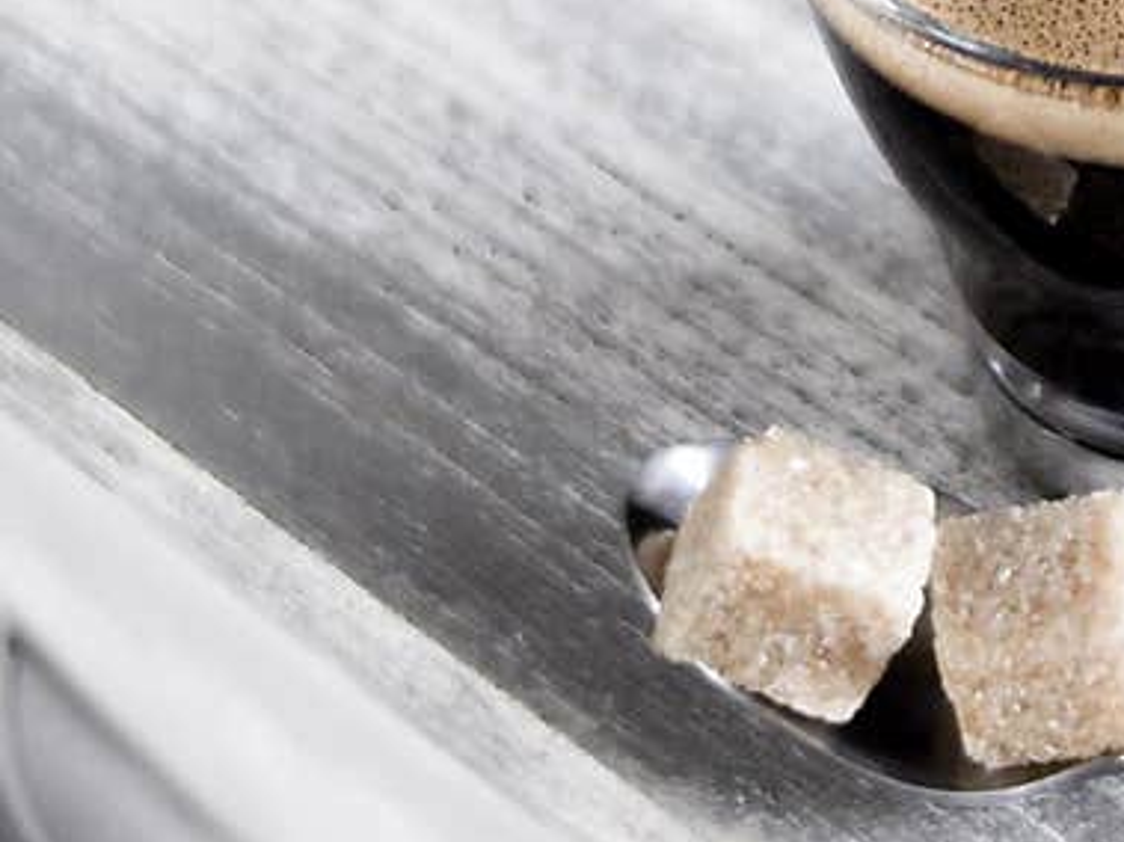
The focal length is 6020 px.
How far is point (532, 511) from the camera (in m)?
0.460
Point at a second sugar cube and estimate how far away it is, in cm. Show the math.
Location: (1057, 630)
Opposite edges: (1027, 508), (1083, 757)
Size in pixels = √((1083 − 1027)² + (757 − 508)²) = 255 px
Physical size ≈ 1.9 cm
Depth = focal length × physical size ÷ size in pixels = 6020 × 1.9 ÷ 255 = 44.9 cm
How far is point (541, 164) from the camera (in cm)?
48.7
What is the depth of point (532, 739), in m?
0.445
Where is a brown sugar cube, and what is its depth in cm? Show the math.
Location: (799, 576)
Opposite edges: (719, 671), (888, 466)
Size in pixels = √((888 − 719)² + (671 − 466)²) = 266 px
Physical size ≈ 1.9 cm
Depth = focal length × physical size ÷ size in pixels = 6020 × 1.9 ÷ 266 = 43.0 cm
